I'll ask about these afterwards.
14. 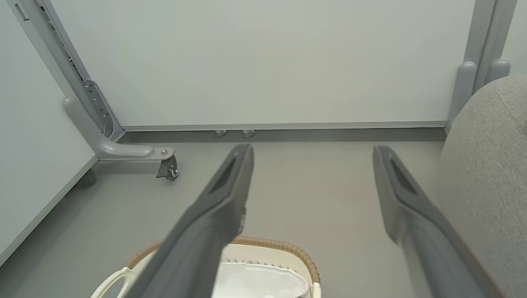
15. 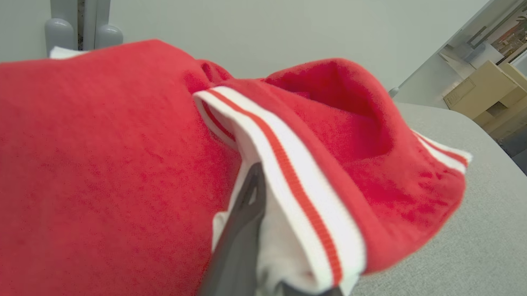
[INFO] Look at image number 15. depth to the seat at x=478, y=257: 26.0 centimetres.
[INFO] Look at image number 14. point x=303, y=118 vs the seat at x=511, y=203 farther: Point x=303, y=118.
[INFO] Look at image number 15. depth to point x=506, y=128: 187.1 centimetres.
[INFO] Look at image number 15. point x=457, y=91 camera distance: 202.7 centimetres.
